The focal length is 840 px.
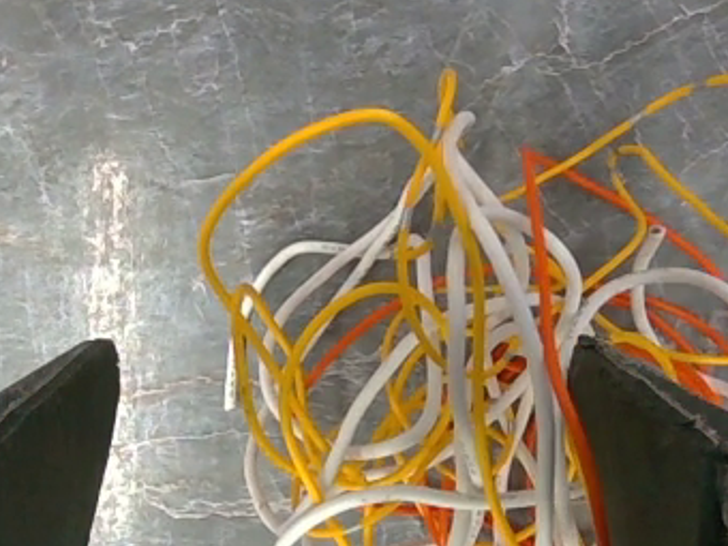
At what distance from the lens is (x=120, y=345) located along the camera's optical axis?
0.661 ft

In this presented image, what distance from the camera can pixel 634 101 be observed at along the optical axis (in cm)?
18.7

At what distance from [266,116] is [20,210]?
0.06 metres

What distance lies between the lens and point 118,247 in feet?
0.65

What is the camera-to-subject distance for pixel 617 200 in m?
0.19

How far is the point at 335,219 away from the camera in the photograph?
0.638 feet

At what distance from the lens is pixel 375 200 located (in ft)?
0.64

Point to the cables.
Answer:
(495, 452)

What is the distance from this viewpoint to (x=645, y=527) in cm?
11.5

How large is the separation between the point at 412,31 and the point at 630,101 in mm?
51

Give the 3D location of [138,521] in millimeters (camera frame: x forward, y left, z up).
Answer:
(207, 56, -62)

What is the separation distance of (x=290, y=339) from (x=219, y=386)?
0.02 meters

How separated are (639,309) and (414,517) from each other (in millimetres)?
72

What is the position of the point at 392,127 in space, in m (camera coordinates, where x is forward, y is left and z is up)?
(0.191, -0.007, 0.033)

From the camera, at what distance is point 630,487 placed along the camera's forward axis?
121 mm
